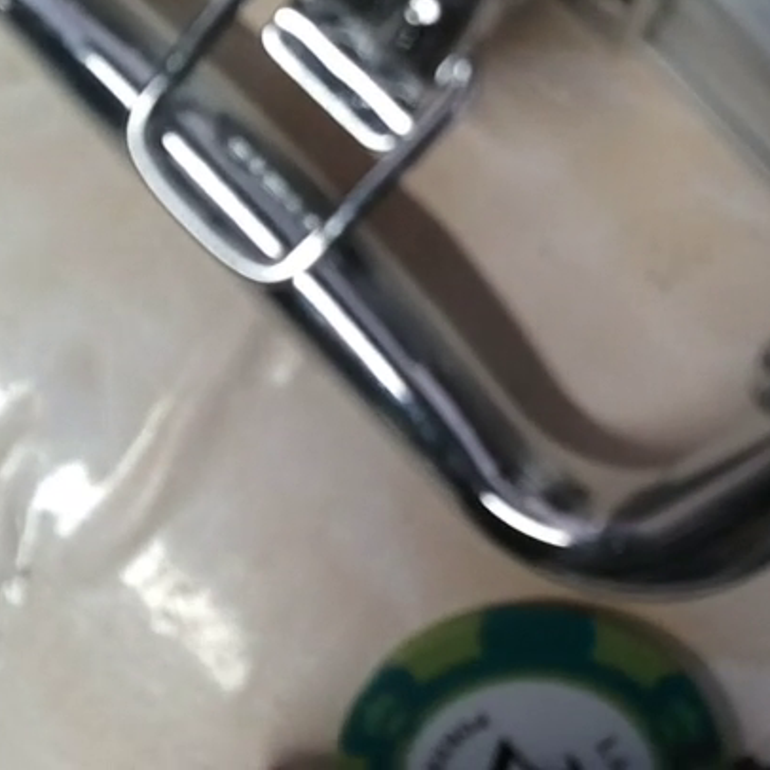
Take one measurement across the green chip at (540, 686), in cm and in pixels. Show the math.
Actual span: about 3.3 cm
Edge pixels: (366, 686), (698, 686)
Span in pixels = 698 - 366 = 332 px
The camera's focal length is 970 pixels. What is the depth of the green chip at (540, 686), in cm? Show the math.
Distance from the camera = focal length * actual span / span in pixels = 970 * 3.3 / 332 = 9.6 cm
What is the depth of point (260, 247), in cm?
7.7
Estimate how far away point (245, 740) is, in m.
0.094
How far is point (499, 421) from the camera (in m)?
0.083
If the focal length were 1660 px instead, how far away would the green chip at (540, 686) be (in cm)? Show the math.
Distance from the camera = focal length * actual span / span in pixels = 1660 * 3.3 / 332 = 16.5 cm
